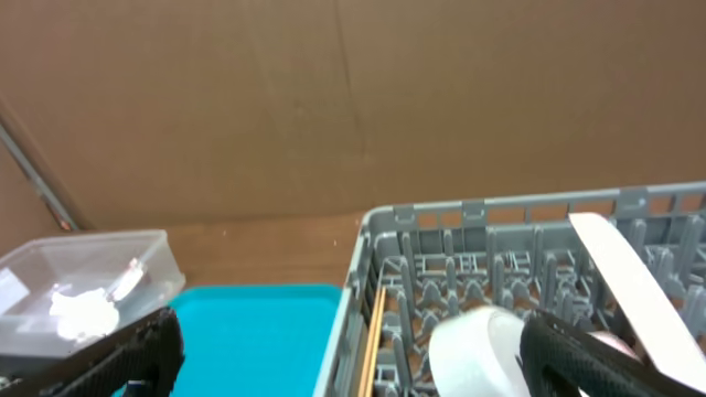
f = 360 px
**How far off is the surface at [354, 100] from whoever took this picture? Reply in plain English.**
Roughly 60 cm.

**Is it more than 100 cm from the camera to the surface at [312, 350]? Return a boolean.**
false

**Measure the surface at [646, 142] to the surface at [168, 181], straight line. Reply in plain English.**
About 90 cm.

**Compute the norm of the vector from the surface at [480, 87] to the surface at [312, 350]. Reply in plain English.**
roughly 45 cm

